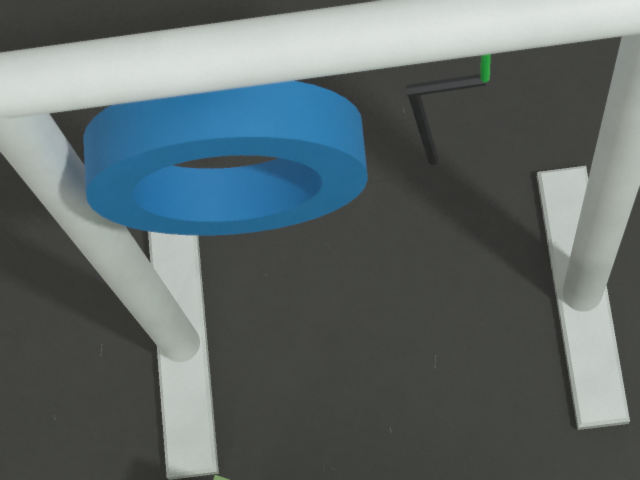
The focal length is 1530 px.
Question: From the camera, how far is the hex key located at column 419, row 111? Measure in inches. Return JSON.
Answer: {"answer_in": 24.1}

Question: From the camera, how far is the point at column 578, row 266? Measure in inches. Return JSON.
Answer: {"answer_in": 32.7}

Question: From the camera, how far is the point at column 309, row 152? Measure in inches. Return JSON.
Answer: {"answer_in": 22.8}

